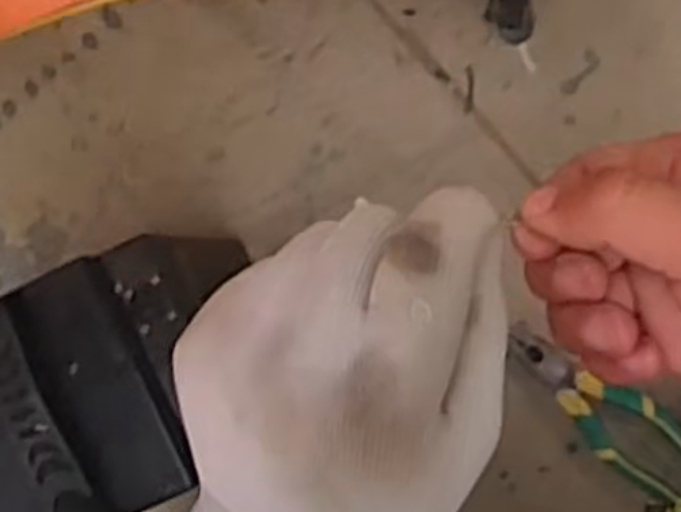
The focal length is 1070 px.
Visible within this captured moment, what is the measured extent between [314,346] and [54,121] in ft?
2.270

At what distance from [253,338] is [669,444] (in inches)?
24.70

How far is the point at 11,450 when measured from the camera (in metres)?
0.620

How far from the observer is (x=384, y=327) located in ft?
0.898

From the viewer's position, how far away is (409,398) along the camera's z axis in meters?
0.272

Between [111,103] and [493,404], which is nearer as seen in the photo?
[493,404]

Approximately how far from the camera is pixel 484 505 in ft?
2.808

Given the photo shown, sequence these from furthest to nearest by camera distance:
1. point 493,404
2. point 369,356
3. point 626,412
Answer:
point 626,412 → point 493,404 → point 369,356

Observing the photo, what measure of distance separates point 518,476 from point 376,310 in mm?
611

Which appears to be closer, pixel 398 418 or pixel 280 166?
pixel 398 418

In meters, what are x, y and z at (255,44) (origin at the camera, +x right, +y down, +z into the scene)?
(-0.068, -0.171, 0.884)

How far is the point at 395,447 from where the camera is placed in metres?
0.275

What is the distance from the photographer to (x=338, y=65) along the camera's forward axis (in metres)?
0.882

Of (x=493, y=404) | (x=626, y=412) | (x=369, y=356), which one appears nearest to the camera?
(x=369, y=356)

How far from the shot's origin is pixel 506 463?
852 millimetres

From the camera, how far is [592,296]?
317 mm

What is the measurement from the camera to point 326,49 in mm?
881

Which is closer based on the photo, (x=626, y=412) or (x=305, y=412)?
(x=305, y=412)

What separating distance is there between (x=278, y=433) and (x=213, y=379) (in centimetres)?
2.7

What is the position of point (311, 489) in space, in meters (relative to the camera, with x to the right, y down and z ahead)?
(-0.008, 0.063, 0.283)

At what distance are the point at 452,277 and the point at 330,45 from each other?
0.626 m

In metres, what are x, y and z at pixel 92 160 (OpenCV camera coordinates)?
(-0.207, -0.079, 0.911)
